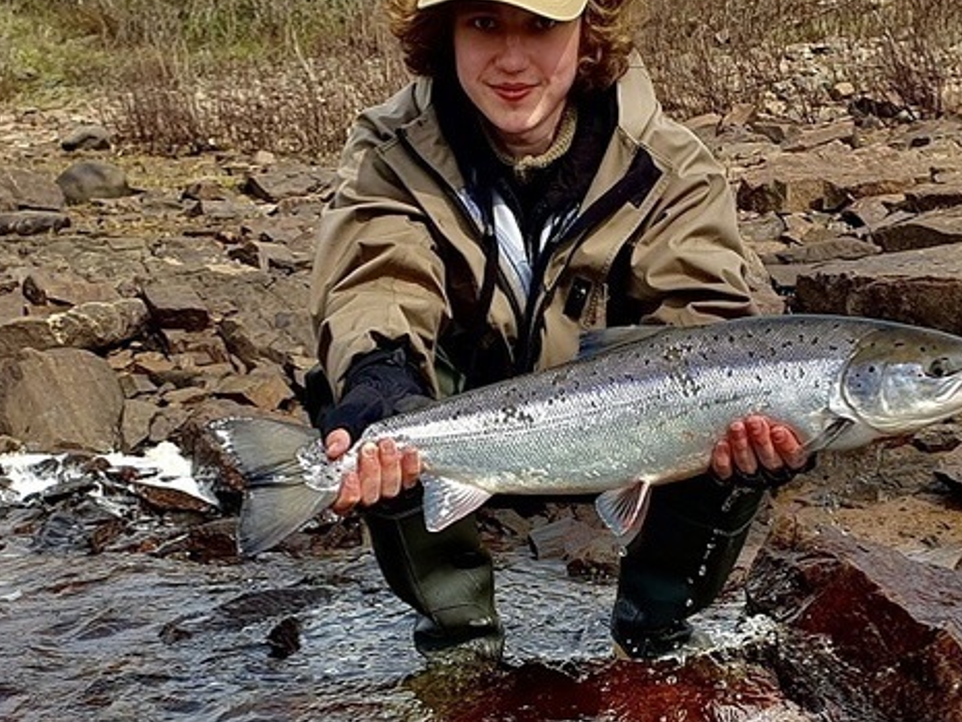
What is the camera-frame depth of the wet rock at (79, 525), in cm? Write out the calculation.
Opposite edges: (40, 522), (126, 526)
Physical size parallel to the image plane ~ 36.8 cm
Apparent size = sqrt((126 - 40)**2 + (526 - 522)**2) = 86 px
Focal length ~ 1520 px
Depth = focal length * physical size / apparent size = 1520 * 36.8 / 86 = 650.4 cm
